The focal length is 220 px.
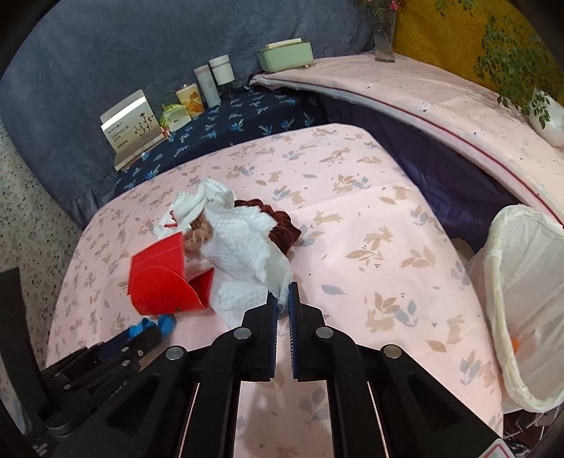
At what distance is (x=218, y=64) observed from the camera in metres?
0.63

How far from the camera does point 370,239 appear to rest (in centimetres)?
19.8

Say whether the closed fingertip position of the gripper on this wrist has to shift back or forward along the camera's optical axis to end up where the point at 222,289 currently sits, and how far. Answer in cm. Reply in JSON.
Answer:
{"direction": "forward", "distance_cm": 5.1}

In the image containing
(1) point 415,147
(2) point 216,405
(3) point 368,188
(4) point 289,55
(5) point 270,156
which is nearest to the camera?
(2) point 216,405

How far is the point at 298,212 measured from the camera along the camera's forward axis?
0.24m

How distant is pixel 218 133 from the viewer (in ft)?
1.74

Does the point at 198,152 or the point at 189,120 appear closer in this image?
the point at 198,152

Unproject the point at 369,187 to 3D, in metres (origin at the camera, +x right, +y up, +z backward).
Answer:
(0.100, 0.056, -0.234)

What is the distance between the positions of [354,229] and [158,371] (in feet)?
0.65

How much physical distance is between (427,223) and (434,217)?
0.056 feet

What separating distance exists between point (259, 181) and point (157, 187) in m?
0.22

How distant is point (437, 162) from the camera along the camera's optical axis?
1.397 ft

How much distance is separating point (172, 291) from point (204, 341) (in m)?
0.05

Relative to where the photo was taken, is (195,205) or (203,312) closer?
(203,312)

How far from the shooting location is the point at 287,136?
0.36m

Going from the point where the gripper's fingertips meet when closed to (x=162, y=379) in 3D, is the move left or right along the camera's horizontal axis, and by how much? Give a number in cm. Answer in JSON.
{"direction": "left", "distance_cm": 4.0}

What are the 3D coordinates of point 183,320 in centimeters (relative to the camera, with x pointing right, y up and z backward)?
(-9.8, -8.1, -18.7)

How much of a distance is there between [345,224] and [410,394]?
0.18 metres

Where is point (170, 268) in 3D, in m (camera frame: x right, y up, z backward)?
(-0.092, -0.026, -0.161)

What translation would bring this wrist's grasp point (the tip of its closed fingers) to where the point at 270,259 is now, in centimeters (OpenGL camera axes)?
(-1.0, 2.1, -2.2)

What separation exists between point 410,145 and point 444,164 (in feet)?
0.36

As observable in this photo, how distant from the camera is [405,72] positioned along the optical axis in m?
0.49

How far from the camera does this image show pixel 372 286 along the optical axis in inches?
6.68

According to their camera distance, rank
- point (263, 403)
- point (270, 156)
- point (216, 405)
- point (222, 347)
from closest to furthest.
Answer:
point (216, 405) → point (222, 347) → point (263, 403) → point (270, 156)

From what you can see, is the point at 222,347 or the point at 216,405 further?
the point at 222,347

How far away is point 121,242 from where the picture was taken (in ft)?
0.95

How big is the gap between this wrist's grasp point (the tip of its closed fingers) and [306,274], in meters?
0.07
